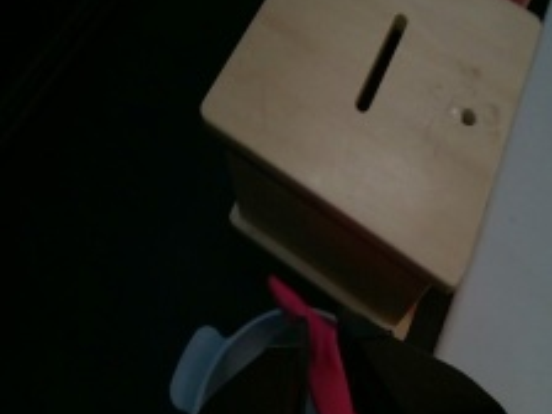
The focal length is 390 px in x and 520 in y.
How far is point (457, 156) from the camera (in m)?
0.219
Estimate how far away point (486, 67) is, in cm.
23.6
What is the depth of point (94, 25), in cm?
39.1
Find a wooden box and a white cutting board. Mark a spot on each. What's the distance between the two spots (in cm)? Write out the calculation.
Wooden box: pixel (363, 45), depth ≈ 23.8 cm
White cutting board: pixel (540, 316), depth ≈ 30.7 cm
Gap in the image plane ≈ 20.2 cm
Depth gap = 30.7 - 23.8 = 6.9 cm
Distance = √(gap in the image plane² + depth gap²) = √(20.2² + 6.9²) = 21.3 cm
